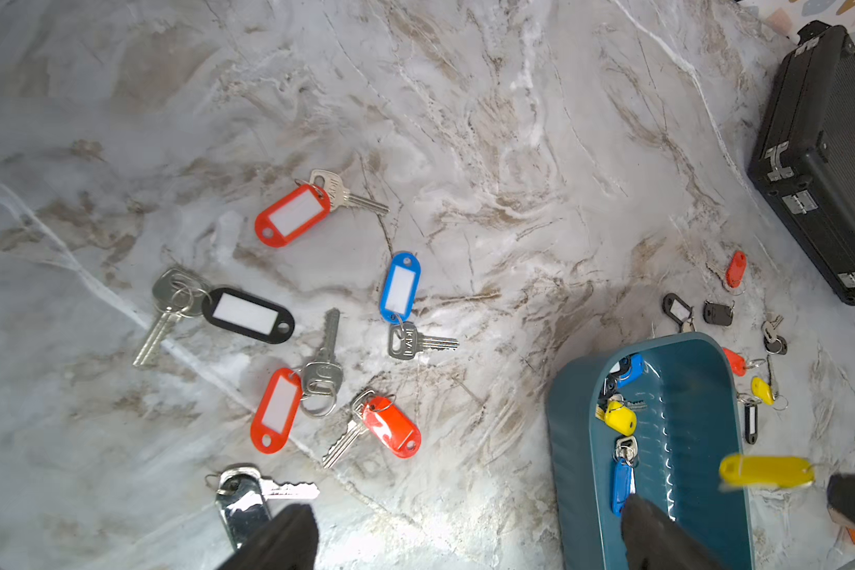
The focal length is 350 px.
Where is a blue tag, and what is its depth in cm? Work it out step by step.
Position in the image: (404, 268)
Opposite edges: (391, 322), (409, 252)
Span in pixels = √((409 − 391)² + (322 − 252)²) = 72 px
Actual span ≈ 4.8 cm
Depth = focal length × actual span / span in pixels = 350 × 4.8 / 72 = 23.3 cm
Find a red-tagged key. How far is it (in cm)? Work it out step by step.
Position in the image: (300, 210)
Opposite edges: (259, 238), (325, 192)
Span in pixels = √((325 − 259)² + (238 − 192)²) = 80 px
Actual span ≈ 4.8 cm
Depth = focal length × actual span / span in pixels = 350 × 4.8 / 80 = 21.0 cm
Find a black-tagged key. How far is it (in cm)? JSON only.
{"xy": [238, 312], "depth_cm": 20.3}
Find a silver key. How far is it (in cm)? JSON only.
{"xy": [404, 333], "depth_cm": 24.5}
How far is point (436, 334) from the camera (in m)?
0.258
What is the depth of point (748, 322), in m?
0.427
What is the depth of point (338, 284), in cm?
23.1
